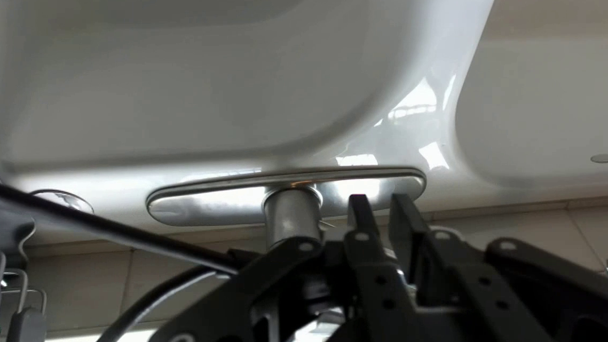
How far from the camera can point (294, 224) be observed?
300 millimetres

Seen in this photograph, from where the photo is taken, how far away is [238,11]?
22.9 centimetres

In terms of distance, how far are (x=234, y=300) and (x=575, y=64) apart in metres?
0.332

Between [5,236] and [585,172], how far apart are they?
527 millimetres

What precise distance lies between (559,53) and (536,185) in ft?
0.481

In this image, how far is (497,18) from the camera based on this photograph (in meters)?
0.270

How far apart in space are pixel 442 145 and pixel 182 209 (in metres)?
0.225

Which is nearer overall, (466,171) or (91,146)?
(91,146)

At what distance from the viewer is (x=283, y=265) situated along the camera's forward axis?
110 millimetres

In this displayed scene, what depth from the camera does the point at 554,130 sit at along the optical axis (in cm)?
35.0

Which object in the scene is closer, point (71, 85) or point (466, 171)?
point (71, 85)

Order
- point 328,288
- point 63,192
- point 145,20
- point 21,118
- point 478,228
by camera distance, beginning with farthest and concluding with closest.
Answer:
point 478,228
point 63,192
point 21,118
point 145,20
point 328,288

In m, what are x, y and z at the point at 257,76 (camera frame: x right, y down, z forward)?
(-0.031, -0.063, 0.262)

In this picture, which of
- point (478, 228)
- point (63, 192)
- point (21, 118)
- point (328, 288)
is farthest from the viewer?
point (478, 228)

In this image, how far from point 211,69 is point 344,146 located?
117 mm

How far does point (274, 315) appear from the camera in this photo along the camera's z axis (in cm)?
10.3

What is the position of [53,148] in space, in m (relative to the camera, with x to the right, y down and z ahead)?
(-0.181, -0.016, 0.283)

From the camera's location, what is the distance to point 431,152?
0.330 meters

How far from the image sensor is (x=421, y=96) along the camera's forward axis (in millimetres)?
287

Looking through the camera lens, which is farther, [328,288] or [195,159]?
[195,159]

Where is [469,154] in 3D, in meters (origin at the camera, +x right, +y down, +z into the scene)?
(0.147, -0.015, 0.347)

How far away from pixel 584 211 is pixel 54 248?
52.9 centimetres

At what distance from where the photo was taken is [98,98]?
26.0cm
